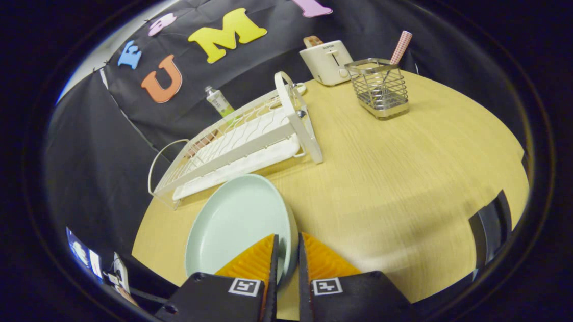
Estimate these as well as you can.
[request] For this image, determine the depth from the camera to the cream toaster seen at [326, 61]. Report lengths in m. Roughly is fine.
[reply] It's roughly 0.39 m from the lens.
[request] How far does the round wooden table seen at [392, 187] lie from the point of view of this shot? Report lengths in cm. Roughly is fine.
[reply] About 15 cm from the camera.
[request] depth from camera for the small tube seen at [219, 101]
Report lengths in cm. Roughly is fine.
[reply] 54 cm from the camera.
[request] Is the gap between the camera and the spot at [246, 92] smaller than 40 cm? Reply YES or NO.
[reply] NO.
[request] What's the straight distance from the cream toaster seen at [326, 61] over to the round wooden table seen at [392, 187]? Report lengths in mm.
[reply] roughly 444 mm
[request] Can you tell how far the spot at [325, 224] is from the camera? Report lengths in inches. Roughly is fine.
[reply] It's about 6 in away.
